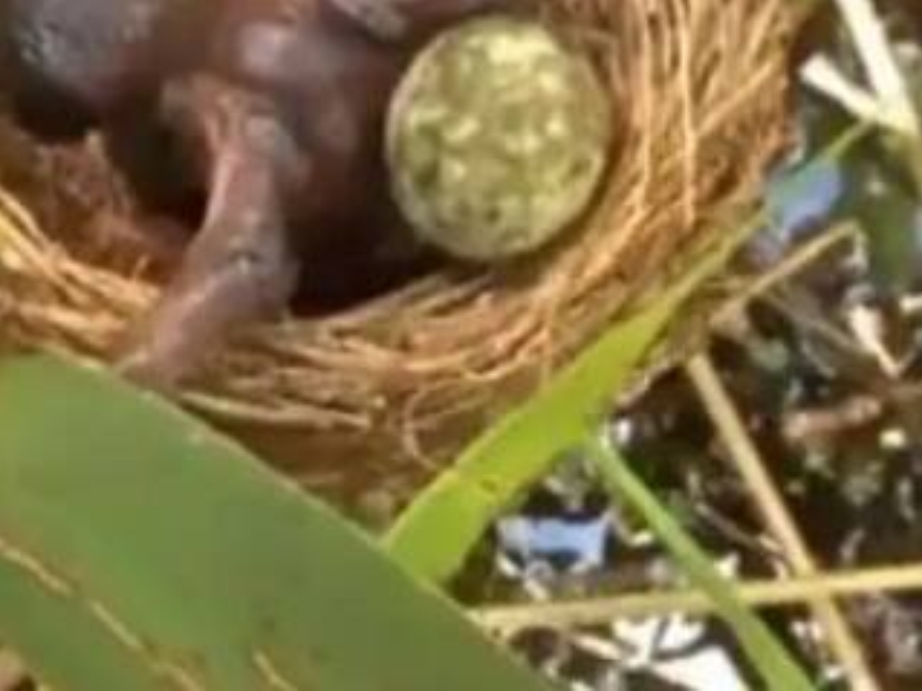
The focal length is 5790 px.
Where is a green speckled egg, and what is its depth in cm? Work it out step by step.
Location: (495, 137)
Opposite edges: (455, 255), (539, 24)
Size in the image = sqrt((539 - 455)^2 + (255 - 24)^2) = 246 px
True size: about 1.7 cm
Depth = focal length * true size / size in the image = 5790 * 1.7 / 246 = 40.0 cm
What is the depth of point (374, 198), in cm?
43.2
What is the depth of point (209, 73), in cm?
43.6
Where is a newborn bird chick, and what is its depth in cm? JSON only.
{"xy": [287, 67], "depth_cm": 42.8}
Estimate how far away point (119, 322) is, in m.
0.395
